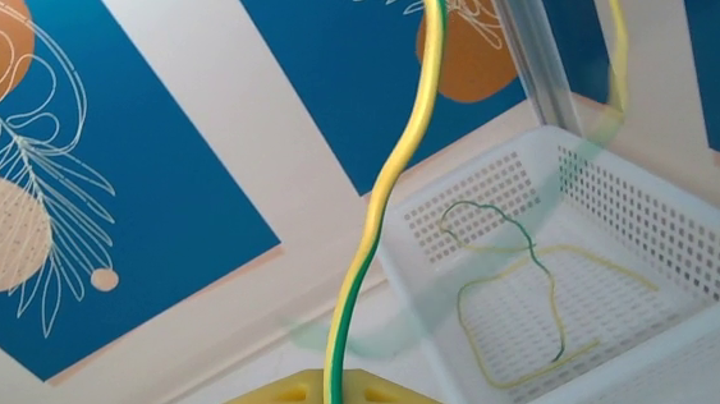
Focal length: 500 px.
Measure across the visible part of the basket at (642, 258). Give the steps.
Actual size ≈ 26.2 cm
Edge pixels: (423, 347), (710, 206)
Size in pixels = sqrt((710 - 423)^2 + (347 - 206)^2) = 320 px
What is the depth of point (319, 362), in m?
0.661
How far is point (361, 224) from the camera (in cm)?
69.2
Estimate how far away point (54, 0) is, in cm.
51.7
